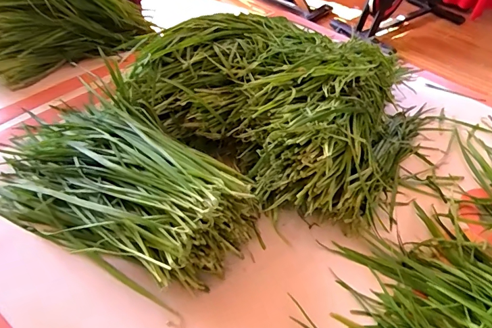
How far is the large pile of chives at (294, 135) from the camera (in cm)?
58.6
